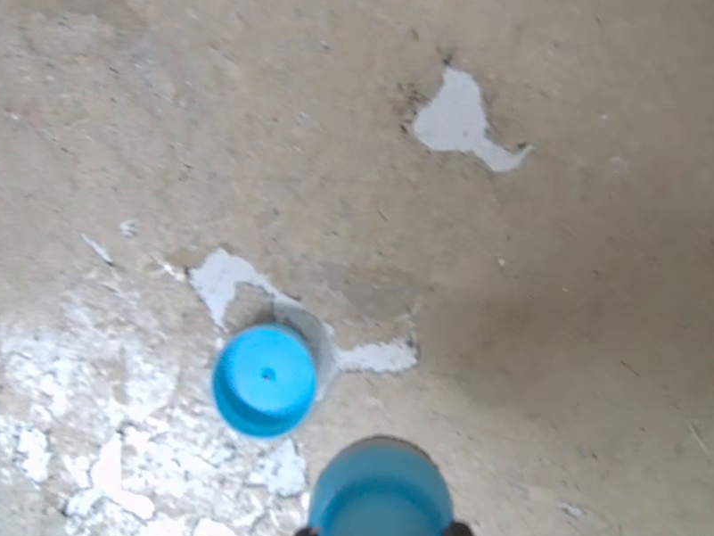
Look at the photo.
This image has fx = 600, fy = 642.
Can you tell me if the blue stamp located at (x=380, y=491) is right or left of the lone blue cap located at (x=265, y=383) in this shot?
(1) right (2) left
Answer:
1
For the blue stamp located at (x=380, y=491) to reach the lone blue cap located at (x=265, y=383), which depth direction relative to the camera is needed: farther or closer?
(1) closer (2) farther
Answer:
2
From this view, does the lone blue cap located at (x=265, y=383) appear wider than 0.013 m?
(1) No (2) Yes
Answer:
2
